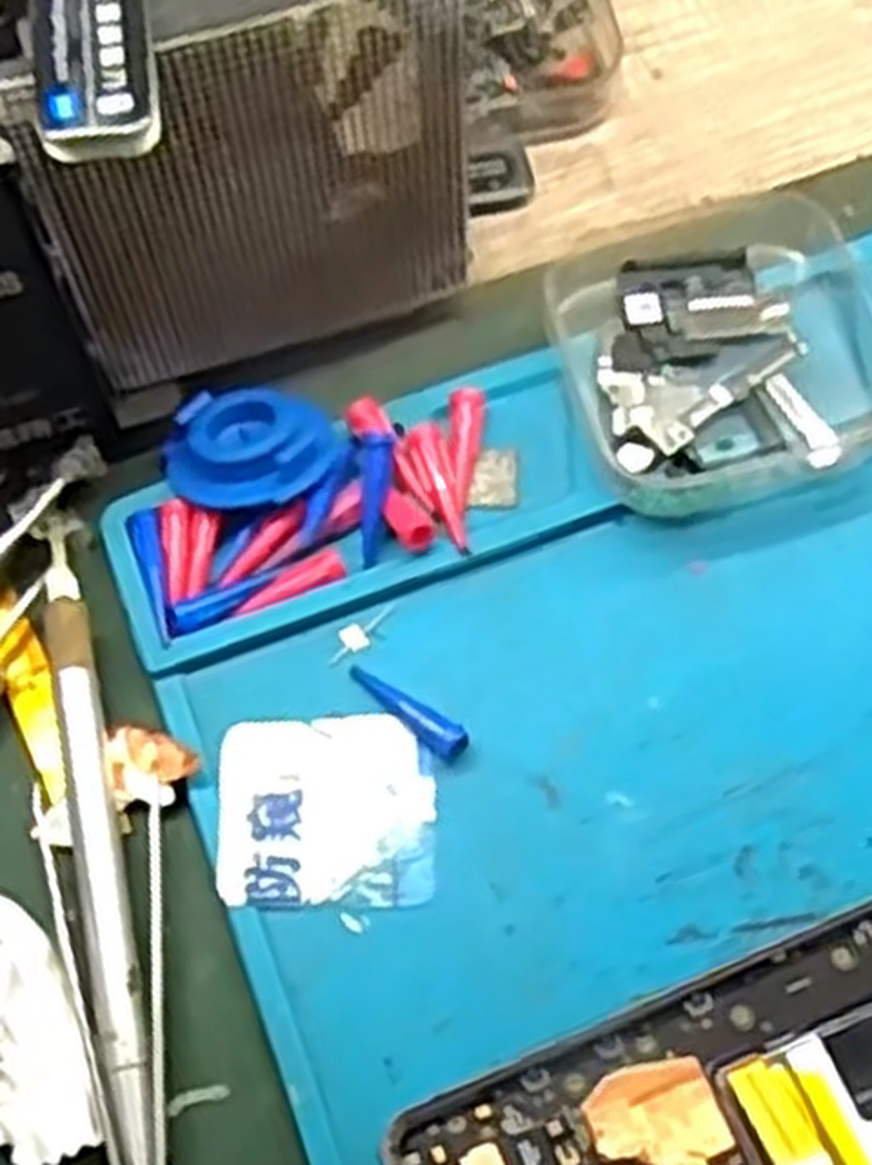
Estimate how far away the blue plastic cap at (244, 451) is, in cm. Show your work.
Edge pixels: (164, 451), (347, 451)
Real span: about 3.7 cm
Apparent span = 347 - 164 = 183 px
Focal length: about 1420 px
Distance = focal length * real span / apparent span = 1420 * 3.7 / 183 = 28.7 cm
